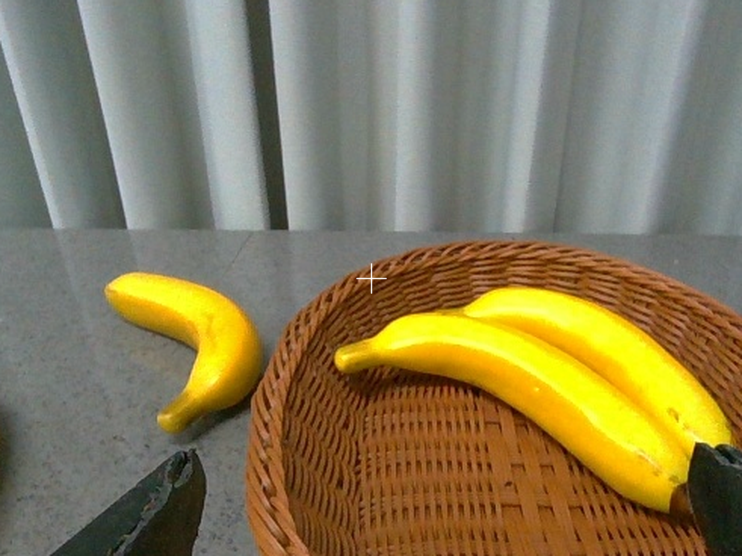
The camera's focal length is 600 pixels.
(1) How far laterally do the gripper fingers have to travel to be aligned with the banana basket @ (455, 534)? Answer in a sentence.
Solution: Measured sideways from the fingers, the position of the banana basket @ (455, 534) is 26 mm to the right.
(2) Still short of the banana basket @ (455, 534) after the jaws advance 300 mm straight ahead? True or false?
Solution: false
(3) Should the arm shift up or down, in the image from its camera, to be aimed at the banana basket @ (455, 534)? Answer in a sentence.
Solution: In image space, the end effector points at the banana basket @ (455, 534) after moving down.
